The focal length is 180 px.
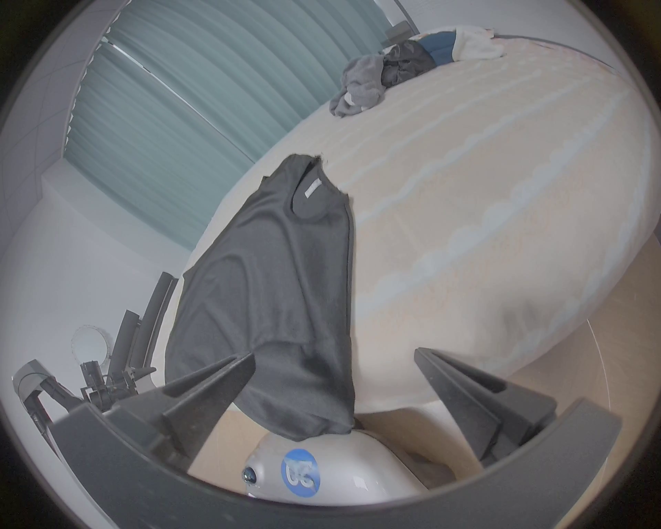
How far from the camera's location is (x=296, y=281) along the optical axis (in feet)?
0.54

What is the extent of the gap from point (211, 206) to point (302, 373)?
2.19 m

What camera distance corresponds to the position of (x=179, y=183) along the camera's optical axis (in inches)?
56.13

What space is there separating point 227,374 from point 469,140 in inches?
9.97

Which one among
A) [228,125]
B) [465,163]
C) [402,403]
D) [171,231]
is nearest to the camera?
[402,403]

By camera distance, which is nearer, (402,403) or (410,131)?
(402,403)

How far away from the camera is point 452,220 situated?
0.342ft

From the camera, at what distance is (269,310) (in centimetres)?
16.8

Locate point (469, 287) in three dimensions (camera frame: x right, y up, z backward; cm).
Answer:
(7.7, -1.2, -8.2)

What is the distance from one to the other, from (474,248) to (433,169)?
3.46 inches

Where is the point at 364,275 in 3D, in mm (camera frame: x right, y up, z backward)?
(25, -8, -129)

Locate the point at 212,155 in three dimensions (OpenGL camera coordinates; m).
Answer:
(-1.099, 1.018, -1.308)

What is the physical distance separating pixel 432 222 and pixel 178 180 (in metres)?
2.26

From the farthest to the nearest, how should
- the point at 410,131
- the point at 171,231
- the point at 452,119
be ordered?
the point at 171,231
the point at 410,131
the point at 452,119

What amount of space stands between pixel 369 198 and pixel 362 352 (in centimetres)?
13.8

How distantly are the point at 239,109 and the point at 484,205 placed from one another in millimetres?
1791

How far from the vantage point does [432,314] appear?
0.292ft

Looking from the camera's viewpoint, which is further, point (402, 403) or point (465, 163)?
point (465, 163)

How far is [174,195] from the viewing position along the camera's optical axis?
150.2 centimetres

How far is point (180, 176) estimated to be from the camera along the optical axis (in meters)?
1.37

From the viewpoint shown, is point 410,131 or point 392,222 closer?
point 392,222

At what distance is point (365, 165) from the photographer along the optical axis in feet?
0.68

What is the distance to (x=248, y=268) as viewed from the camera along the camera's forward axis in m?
0.25
